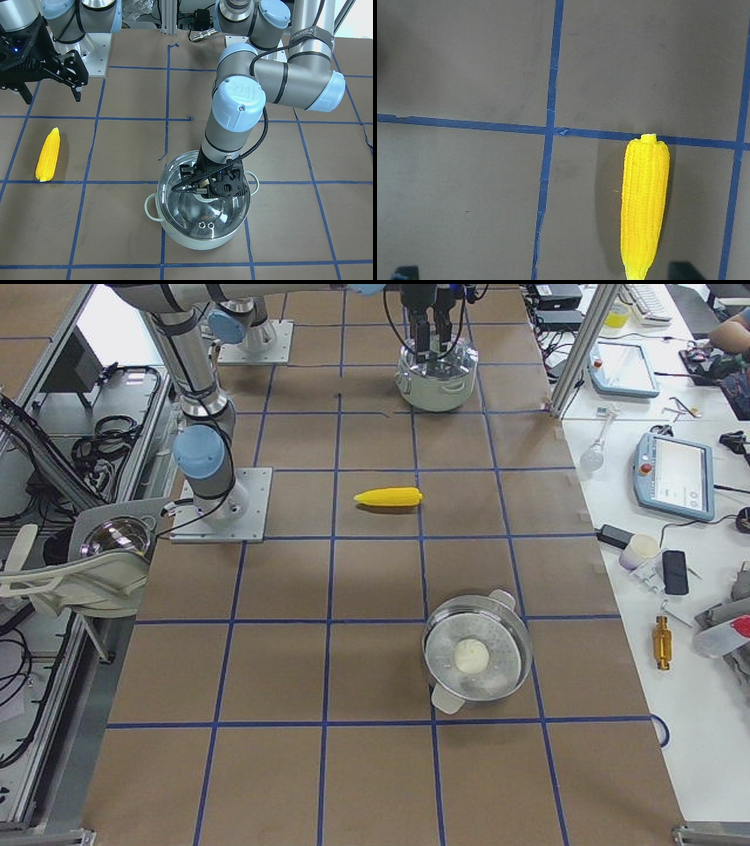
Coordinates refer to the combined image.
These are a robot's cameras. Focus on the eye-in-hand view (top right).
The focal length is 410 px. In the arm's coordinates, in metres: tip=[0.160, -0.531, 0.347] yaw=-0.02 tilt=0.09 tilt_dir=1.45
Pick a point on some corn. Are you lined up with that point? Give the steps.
Corn: pixel (645, 210)
Going straight down, the gripper lands at: (520, 170)
Error right in the picture ≈ 0.138 m
Error up in the picture ≈ -0.042 m
Picture right, in the arm's axes = (cos(yaw), sin(yaw)) = (cos(-0.02), sin(-0.02)) = (1.000, -0.020)
Picture up, in the arm's axes = (-sin(yaw), cos(yaw)) = (0.020, 1.000)
Move = error right * picture right + error up * picture up = 0.138 * (1.000, -0.020) + (-0.042) * (0.020, 1.000) = (0.137, -0.045) m
Goal = tip + move = (0.160, -0.531) + (0.137, -0.045) = (0.297, -0.576) m
Length of the move = sqrt(0.137^2 + (-0.045)^2) = 0.144 m
Lined up (within 0.02 m)? 0.144 >= 0.02, so no
